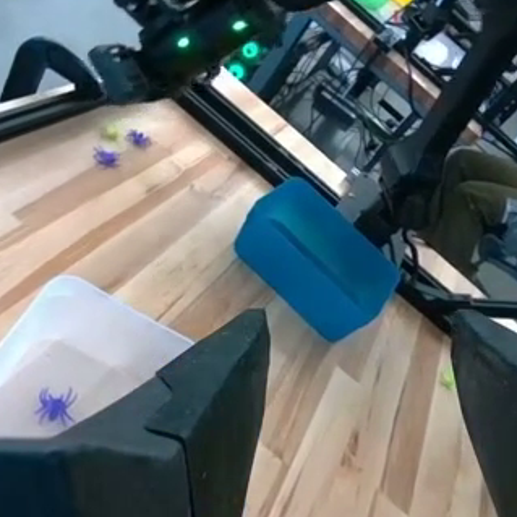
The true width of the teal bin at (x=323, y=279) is 18.0 cm.
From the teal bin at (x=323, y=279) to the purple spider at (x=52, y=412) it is 28.7 cm.
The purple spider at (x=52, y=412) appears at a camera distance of 37.7 cm.
